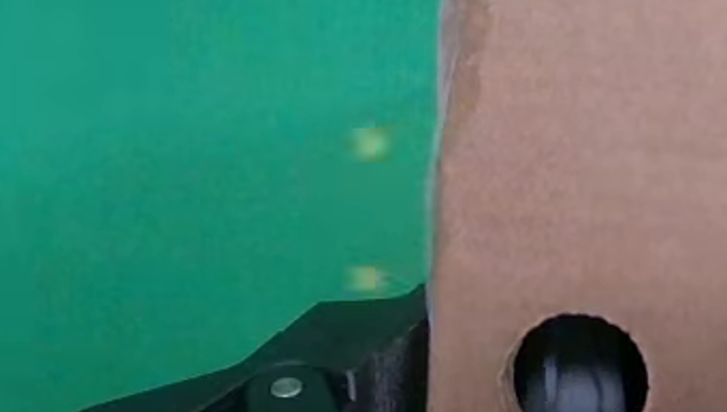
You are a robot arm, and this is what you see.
> What distance separates the spot at pixel (30, 295) from the camera?
The depth of the spot at pixel (30, 295) is 17.1in.
> The spot at pixel (88, 180) — depth?
In camera coordinates, the spot at pixel (88, 180) has a depth of 17.2in.
> Any idea how far the spot at pixel (60, 227) is from the spot at pixel (107, 122)?
Taking depth into account, the spot at pixel (60, 227) and the spot at pixel (107, 122) are 2.0in apart.
> Please tell me the depth of the spot at pixel (154, 120) as seen from the camera.
The distance between the lens and the spot at pixel (154, 120) is 17.2in.
> Camera distance of the spot at pixel (107, 122)?
From the lens, the spot at pixel (107, 122) is about 17.3in away.
